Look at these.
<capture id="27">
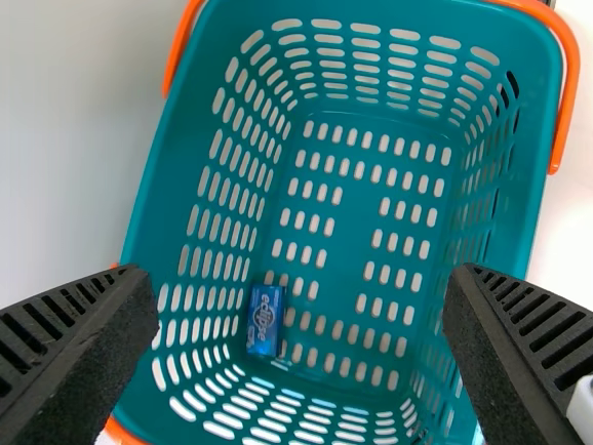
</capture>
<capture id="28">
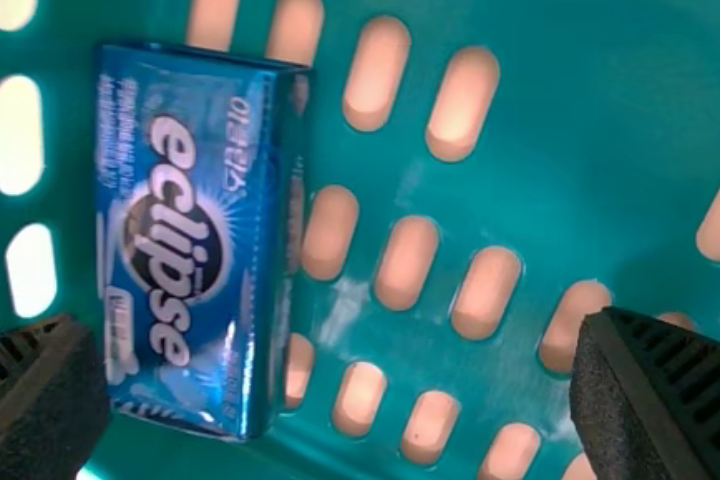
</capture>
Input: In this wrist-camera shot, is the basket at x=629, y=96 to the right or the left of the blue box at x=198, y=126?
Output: right
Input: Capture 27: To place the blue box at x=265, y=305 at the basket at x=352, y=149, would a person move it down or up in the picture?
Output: up
